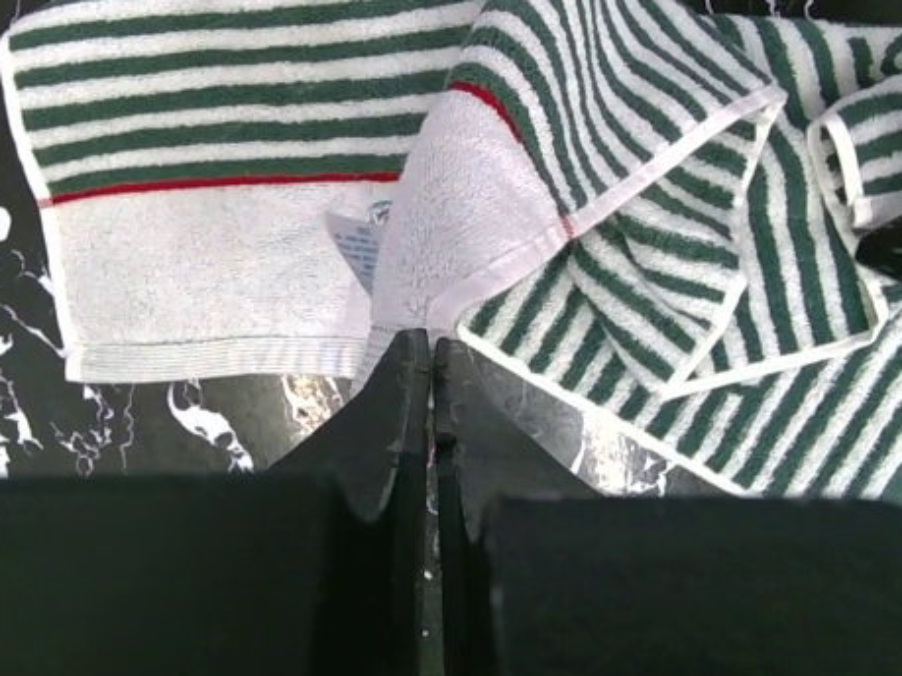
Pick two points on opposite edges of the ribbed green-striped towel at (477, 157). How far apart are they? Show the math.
True span ≈ 36.4 cm
Edges: (5, 78), (867, 223)
Span in pixels = sqrt((867 - 5)^2 + (223 - 78)^2) = 874 px
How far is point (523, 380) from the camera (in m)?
0.36
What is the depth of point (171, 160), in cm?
34.5
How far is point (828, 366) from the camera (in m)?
0.35
